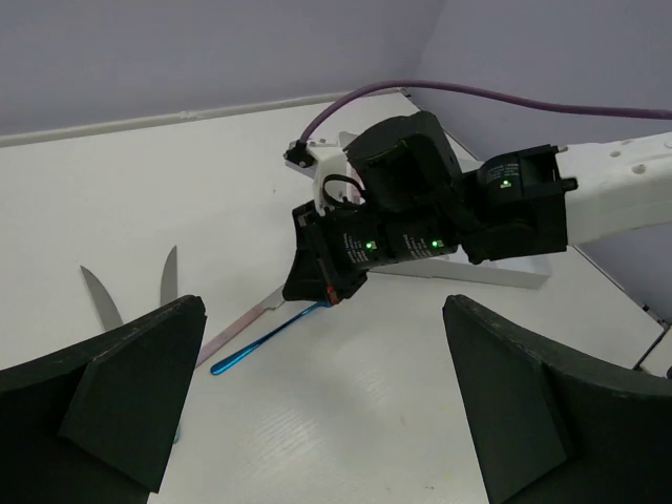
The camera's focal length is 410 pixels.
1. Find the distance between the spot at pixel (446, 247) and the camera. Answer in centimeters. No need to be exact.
33 cm
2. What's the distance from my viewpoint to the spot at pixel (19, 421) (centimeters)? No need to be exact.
7 cm
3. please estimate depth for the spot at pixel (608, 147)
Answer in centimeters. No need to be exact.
28 cm
